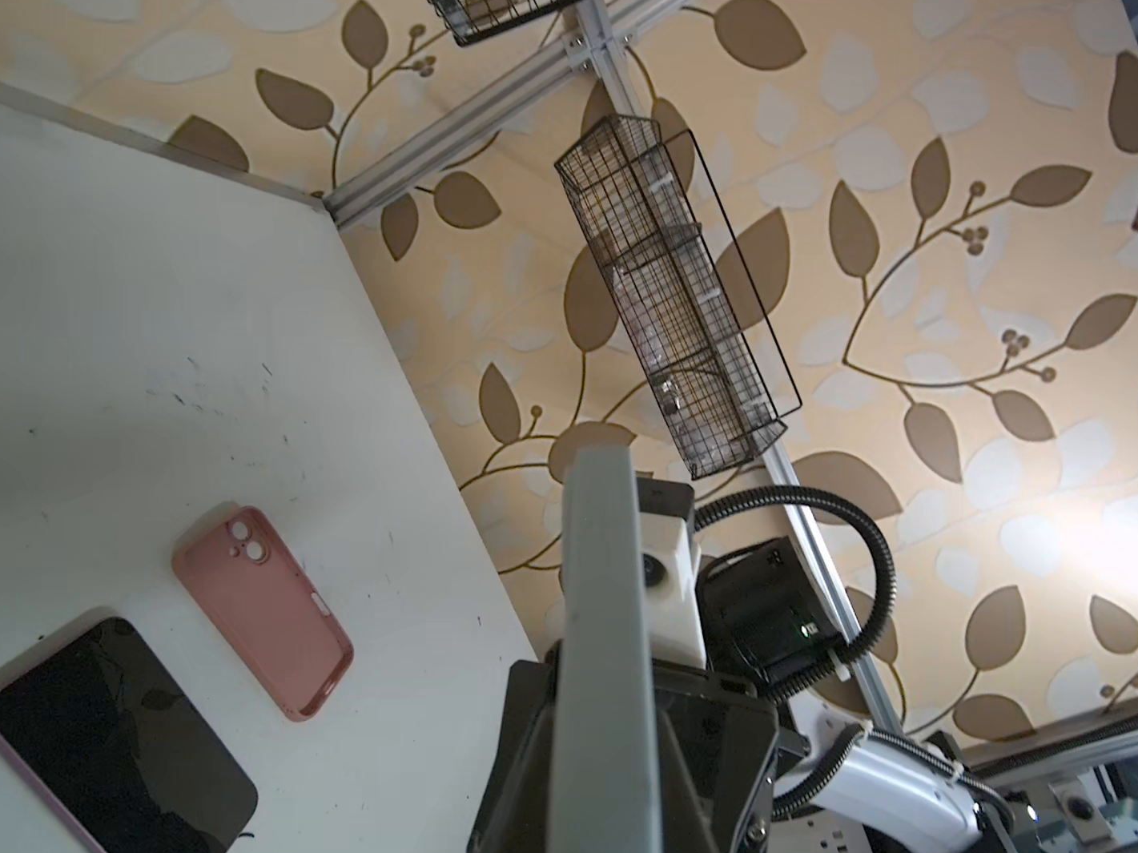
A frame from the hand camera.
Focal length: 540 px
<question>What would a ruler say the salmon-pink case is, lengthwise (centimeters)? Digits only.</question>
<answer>14.8</answer>
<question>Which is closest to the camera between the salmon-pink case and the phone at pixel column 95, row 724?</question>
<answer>phone</answer>
